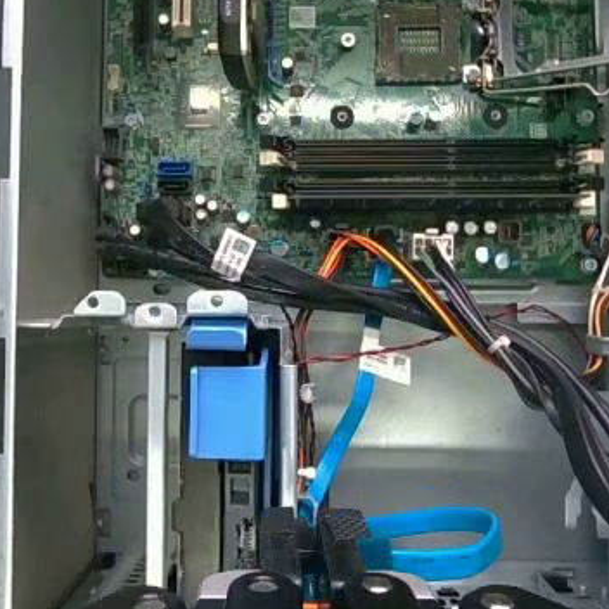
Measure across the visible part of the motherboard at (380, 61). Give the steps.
Actual size ≈ 23.8 cm
Edge pixels: (106, 53), (602, 68)
Apparent size = √((602 − 106)² + (68 − 53)²) = 496 px
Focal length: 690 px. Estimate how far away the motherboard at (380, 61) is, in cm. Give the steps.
Distance from the camera = focal length × actual size ÷ apparent size = 690 × 23.8 ÷ 496 = 33.1 cm
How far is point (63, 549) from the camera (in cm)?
28.3
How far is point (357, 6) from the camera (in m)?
0.341
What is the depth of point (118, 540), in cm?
34.8
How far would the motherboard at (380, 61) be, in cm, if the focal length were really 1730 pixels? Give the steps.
Distance from the camera = focal length × actual size ÷ apparent size = 1730 × 23.8 ÷ 496 = 83.0 cm
